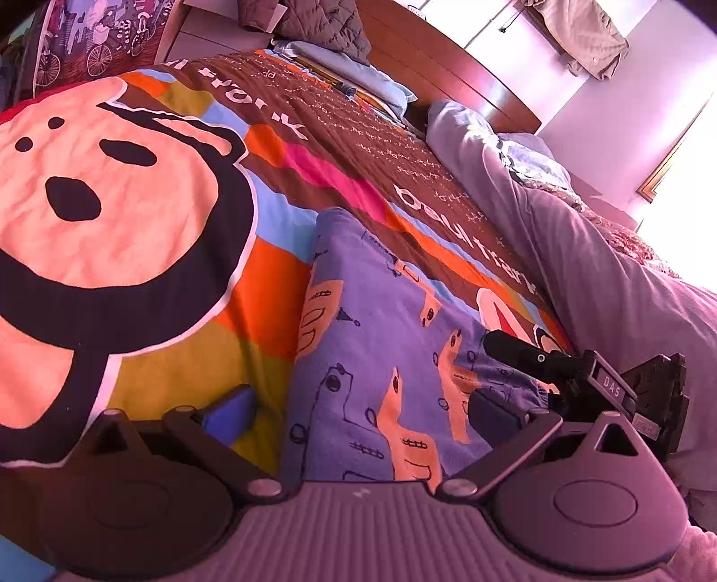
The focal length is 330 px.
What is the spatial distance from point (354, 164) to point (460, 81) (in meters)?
1.587

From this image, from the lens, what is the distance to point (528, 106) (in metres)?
1.666

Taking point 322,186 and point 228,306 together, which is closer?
point 228,306

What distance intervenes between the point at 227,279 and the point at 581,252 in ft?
2.358

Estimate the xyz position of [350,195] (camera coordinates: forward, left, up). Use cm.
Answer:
(39.1, 1.6, 13.9)

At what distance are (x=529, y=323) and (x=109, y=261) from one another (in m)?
0.556

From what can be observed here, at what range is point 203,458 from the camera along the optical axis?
0.218ft

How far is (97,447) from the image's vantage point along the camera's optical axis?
2.49 inches

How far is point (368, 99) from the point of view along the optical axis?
121.7 centimetres

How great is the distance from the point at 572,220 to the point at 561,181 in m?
0.845

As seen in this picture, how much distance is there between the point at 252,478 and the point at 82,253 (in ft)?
0.459

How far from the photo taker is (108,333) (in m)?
0.109

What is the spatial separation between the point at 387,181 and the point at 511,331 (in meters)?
0.318

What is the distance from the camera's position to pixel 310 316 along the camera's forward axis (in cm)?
16.5

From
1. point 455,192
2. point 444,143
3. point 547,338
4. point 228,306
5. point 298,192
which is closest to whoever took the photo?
point 228,306

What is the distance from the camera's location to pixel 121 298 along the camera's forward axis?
123 mm

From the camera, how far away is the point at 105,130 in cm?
16.7

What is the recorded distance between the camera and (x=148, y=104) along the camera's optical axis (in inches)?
9.32

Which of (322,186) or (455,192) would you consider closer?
(322,186)

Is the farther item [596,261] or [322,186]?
[596,261]

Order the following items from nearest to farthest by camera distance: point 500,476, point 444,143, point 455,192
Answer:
point 500,476, point 455,192, point 444,143

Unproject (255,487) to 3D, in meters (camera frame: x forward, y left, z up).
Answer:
(0.059, 0.022, -0.037)

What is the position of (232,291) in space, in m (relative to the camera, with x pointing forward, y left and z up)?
(0.177, 0.073, 0.010)
